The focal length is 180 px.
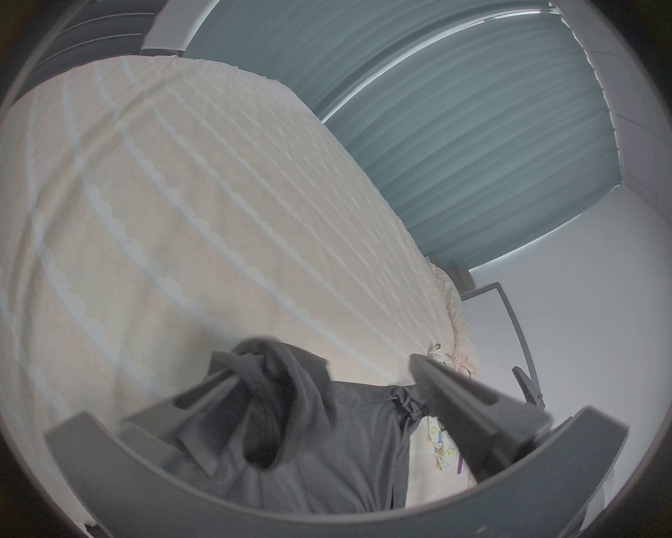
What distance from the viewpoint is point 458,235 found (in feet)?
4.526

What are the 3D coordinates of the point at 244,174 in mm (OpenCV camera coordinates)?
(-149, -155, 263)

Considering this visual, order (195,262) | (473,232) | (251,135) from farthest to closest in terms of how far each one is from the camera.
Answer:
(473,232) > (251,135) > (195,262)

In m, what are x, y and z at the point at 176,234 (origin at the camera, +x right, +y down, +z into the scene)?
(-0.168, -0.037, 0.153)

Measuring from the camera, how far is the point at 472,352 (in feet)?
2.888

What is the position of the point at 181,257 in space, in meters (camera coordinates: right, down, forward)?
(-0.156, -0.011, 0.150)

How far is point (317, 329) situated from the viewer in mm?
250

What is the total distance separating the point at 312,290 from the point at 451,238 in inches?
62.33

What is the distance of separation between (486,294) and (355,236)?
1436 millimetres

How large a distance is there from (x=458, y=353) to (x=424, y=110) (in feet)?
4.829

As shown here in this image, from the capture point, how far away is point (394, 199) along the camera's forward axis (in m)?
1.312

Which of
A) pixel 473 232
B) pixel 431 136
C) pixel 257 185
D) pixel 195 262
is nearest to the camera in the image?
pixel 195 262

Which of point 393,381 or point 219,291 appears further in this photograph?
point 393,381

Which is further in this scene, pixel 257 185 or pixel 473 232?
pixel 473 232

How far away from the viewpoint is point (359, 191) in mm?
697

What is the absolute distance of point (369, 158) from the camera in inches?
45.83

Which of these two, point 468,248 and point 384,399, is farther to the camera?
point 468,248

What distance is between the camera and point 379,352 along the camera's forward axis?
1.111ft

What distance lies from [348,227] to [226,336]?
37.8 centimetres

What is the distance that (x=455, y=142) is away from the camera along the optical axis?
92.7 cm

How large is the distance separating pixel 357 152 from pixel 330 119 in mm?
303

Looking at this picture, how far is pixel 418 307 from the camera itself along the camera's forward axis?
2.094 feet

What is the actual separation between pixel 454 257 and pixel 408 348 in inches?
58.68
